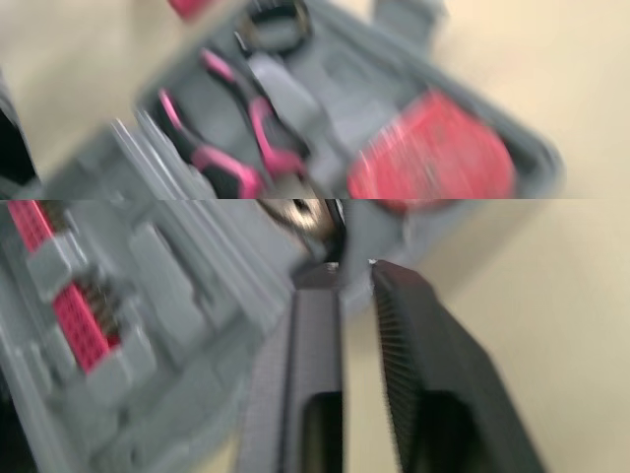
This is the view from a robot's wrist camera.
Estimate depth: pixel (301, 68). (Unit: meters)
That's 0.21 m.
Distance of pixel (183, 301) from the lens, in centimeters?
Pixel (183, 301) sits about 17 cm away.
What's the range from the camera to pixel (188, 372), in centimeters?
Looks like 17 cm.
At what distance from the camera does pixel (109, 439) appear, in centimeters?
Roughly 17 cm from the viewpoint.
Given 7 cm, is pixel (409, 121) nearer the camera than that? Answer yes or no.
No
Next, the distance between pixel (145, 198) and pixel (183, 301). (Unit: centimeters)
Close to 7 cm.
